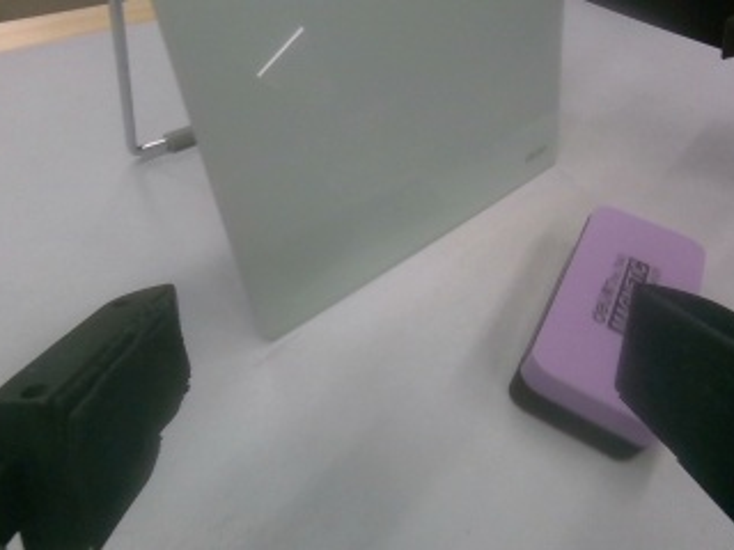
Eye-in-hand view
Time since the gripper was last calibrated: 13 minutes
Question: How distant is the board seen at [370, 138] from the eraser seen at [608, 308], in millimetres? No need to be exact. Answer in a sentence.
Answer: I'd say 114 millimeters.

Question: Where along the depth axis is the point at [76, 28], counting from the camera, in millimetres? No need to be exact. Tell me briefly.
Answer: Looks like 382 millimeters.

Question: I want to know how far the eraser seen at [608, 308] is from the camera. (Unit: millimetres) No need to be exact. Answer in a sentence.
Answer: I'd say 195 millimeters.

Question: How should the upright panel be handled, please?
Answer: Gently, by its edges, without tipping it.

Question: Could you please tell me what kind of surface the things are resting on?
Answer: They are resting on a smooth, pale whitish-grey surface.

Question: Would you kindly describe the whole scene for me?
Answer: A pale, glassy panel stands upright on a light surface, propped up by a metal stand behind it. To its right lies a purple block with a dark underside and printed text on top. Dark gripper fingers reach in from the left and right edges.

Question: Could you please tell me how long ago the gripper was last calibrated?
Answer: The gripper was last calibrated 13 minutes ago.

